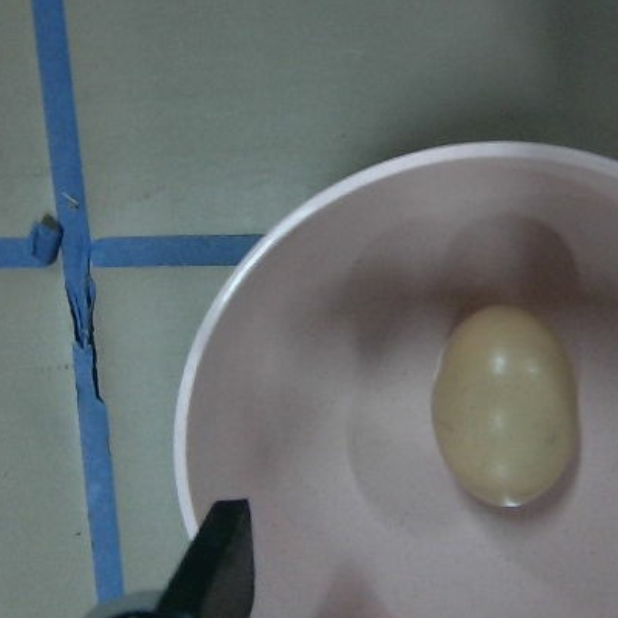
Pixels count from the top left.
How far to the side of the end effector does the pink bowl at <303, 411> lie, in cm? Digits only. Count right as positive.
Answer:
-4.4
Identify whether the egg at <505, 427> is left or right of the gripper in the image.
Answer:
right
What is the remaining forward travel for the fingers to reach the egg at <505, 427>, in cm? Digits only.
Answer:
3.6
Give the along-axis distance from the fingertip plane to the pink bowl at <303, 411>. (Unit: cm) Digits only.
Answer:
5.6
